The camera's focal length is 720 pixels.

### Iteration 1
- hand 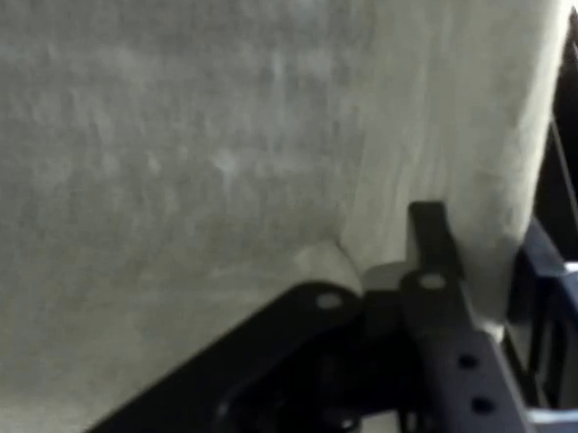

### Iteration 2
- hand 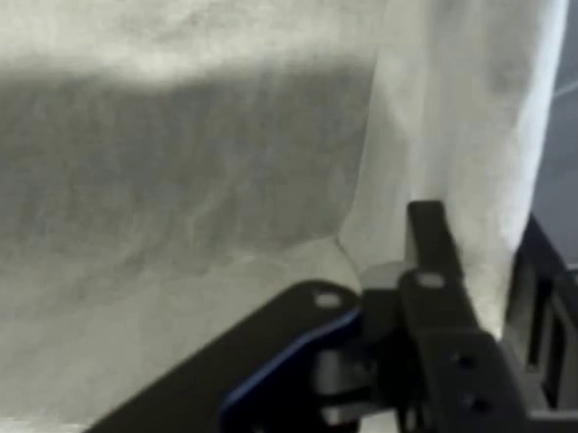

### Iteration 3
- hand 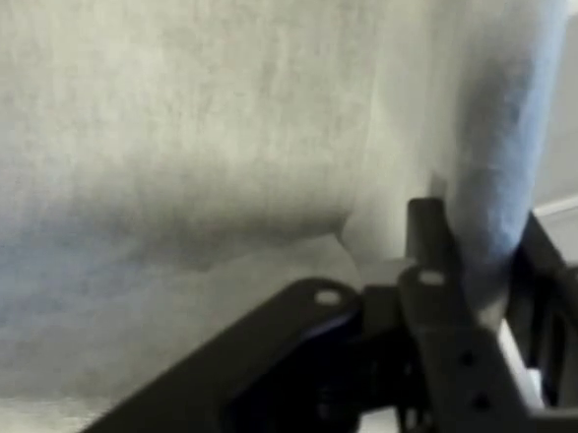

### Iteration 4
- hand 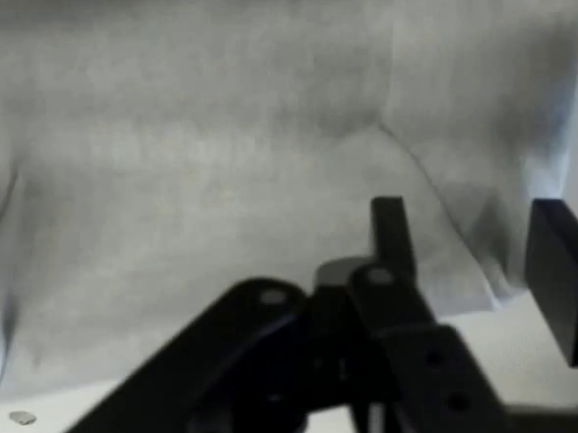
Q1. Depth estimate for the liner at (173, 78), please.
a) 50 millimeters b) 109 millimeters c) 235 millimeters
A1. c

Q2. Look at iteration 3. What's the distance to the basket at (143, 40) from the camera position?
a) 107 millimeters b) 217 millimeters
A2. b

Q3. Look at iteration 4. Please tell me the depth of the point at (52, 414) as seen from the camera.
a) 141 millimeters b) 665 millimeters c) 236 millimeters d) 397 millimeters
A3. d

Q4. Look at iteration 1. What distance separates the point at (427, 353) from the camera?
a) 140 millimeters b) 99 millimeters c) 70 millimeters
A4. b

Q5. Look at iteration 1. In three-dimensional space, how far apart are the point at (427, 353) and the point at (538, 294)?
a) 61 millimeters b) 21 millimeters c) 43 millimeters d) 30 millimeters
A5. c

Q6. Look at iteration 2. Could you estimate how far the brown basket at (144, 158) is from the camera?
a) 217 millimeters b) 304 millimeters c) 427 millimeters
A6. a

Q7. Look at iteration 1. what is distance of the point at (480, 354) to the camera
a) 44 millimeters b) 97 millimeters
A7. b

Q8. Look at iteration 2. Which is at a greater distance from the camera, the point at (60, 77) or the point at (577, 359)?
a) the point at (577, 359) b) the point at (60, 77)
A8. b

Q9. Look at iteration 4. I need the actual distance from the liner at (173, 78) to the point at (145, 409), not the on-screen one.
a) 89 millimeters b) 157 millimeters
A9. b

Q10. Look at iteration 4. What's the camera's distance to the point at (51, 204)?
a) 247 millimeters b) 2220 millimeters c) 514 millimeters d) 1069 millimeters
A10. a

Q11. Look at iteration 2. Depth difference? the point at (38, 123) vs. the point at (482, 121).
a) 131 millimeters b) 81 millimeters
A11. b

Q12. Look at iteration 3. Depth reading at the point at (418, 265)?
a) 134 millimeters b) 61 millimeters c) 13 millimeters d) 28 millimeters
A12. a

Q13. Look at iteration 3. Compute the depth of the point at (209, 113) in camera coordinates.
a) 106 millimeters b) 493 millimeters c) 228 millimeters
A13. c

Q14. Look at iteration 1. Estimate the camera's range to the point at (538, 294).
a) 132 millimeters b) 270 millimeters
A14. a

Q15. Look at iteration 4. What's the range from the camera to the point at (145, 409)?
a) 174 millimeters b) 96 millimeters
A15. b

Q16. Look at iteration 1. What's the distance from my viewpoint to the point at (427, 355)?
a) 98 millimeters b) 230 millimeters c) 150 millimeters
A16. a

